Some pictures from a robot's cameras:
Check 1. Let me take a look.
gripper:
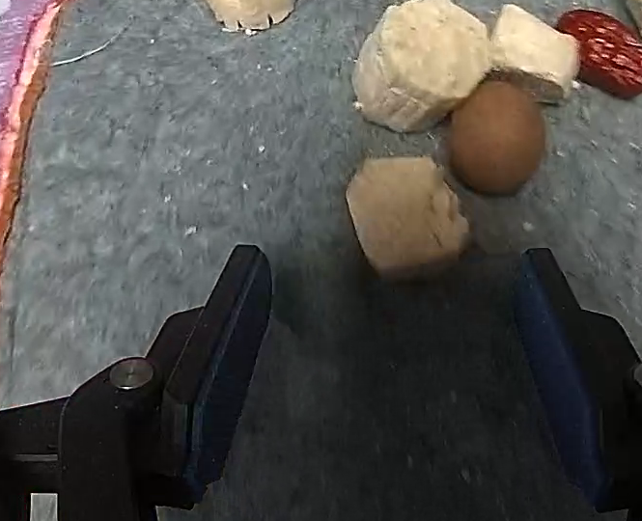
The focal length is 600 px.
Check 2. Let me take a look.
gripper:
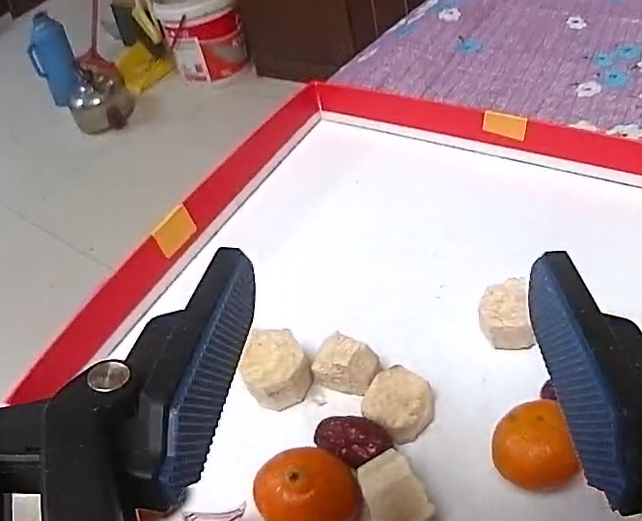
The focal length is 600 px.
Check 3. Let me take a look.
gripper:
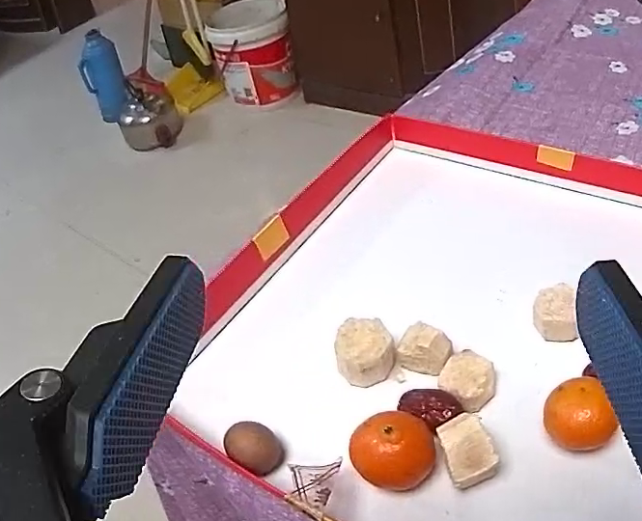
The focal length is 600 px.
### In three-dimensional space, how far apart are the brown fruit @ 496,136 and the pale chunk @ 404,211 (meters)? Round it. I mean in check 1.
0.03

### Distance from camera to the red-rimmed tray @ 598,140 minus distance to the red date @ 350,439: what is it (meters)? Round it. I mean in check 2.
0.08

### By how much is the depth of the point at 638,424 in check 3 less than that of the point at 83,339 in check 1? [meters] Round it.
0.05

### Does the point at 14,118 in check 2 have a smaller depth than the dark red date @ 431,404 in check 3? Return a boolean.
False

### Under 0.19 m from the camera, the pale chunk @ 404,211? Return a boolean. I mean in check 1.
True

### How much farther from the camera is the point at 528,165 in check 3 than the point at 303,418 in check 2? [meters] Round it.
0.13

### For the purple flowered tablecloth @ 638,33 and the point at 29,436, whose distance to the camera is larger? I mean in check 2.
purple flowered tablecloth @ 638,33

